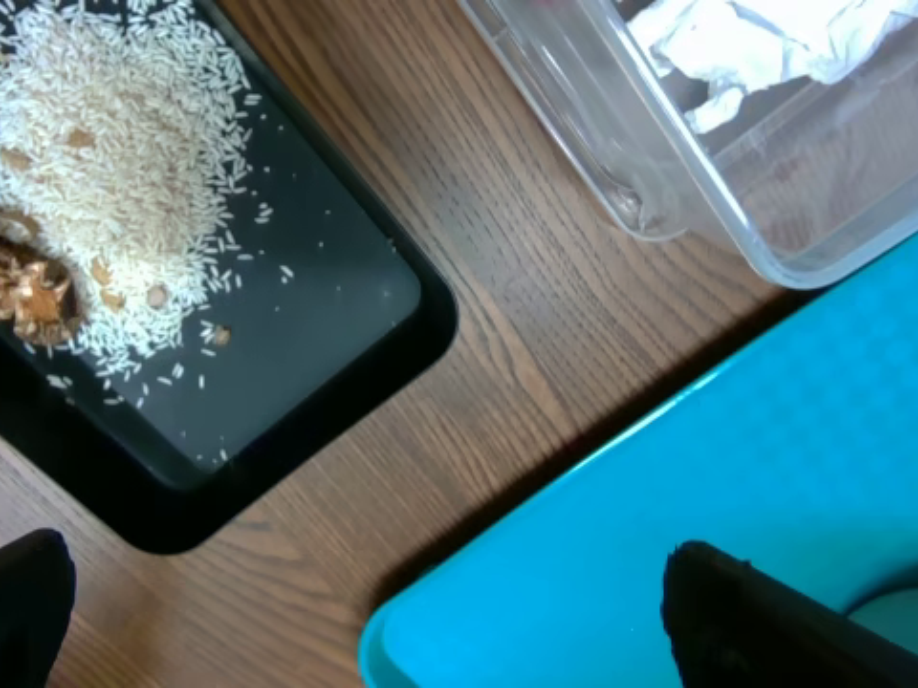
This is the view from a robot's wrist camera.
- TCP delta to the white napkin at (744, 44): right 13.8 cm, up 7.2 cm, forward 18.3 cm
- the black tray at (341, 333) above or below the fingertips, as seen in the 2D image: above
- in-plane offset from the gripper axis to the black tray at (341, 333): left 1.5 cm, down 5.2 cm
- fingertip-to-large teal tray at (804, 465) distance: 33.6 cm
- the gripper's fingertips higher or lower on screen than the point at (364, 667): higher
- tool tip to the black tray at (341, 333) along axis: 19.7 cm
